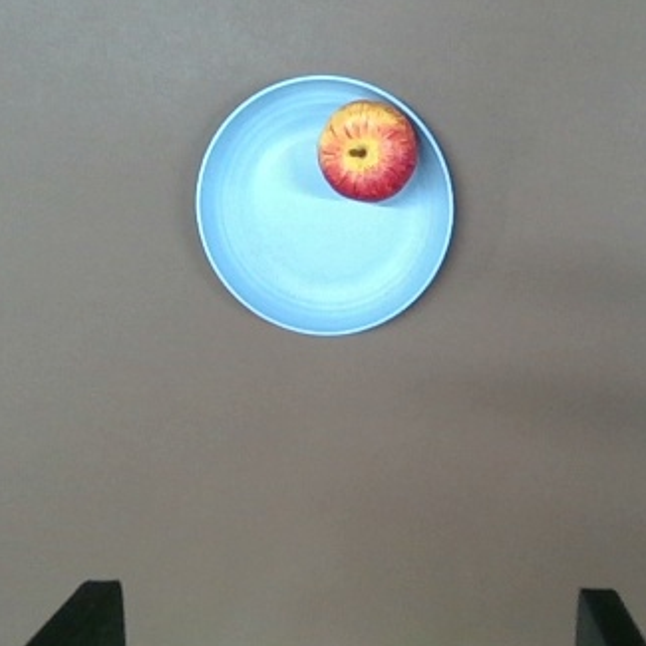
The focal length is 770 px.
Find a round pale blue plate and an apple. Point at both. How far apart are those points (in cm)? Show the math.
Round pale blue plate: at (321, 263), depth ≈ 62.7 cm
Apple: at (368, 150), depth ≈ 54.6 cm
Difference in the image plane ≈ 8.3 cm
Depth difference = 62.7 − 54.6 = 8.1 cm
Total distance = √(difference in the image plane² + depth difference²) = √(8.3² + 8.1²) = 11.6 cm
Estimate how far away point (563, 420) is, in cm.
66.3
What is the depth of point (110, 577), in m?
0.712
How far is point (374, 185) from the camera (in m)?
0.555
